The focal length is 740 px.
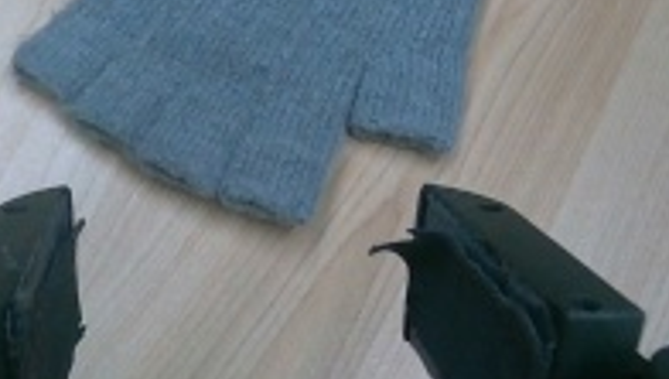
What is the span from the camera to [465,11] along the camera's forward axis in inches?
9.36

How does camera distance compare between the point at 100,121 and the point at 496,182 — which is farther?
the point at 496,182

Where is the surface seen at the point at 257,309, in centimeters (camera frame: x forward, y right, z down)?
(18.3, -1.9, 3.0)

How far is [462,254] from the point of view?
98 millimetres

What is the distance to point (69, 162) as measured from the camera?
19.0cm

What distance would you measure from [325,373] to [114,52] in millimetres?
103

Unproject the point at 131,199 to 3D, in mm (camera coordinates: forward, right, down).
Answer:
(189, -53, 2)

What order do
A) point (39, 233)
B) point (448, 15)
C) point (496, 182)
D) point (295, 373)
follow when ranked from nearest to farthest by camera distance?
point (39, 233) < point (295, 373) < point (496, 182) < point (448, 15)

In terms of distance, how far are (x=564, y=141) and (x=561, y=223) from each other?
0.03 meters

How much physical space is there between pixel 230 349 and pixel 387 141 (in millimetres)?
74

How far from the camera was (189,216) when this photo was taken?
0.624 feet

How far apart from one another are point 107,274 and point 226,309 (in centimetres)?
3.1

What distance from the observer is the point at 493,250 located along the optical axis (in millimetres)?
95

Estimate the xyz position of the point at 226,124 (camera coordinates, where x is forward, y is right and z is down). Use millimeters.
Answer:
(201, -29, -17)

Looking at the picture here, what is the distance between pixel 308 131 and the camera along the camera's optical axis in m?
0.21

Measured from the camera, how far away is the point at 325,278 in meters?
0.19

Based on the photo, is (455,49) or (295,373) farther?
(455,49)

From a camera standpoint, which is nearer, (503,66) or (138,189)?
(138,189)

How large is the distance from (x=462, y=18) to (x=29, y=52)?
5.01 inches

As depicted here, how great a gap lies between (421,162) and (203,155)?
0.198 ft

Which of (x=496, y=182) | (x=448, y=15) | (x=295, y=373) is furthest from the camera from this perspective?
(x=448, y=15)

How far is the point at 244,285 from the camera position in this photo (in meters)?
0.18

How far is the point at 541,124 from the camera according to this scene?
0.23 metres
